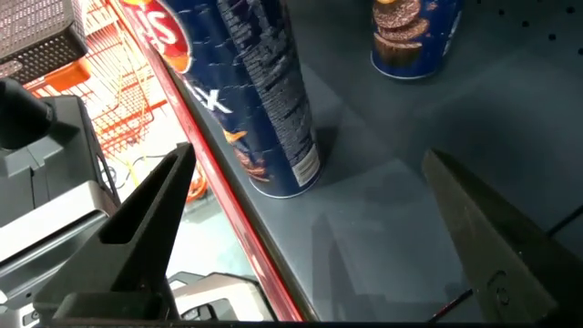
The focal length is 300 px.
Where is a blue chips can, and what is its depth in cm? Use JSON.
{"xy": [414, 23], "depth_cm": 24.1}
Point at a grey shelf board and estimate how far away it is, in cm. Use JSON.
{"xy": [359, 235], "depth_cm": 23.1}
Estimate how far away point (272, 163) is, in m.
0.202
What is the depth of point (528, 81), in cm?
26.8
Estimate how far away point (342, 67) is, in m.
0.319
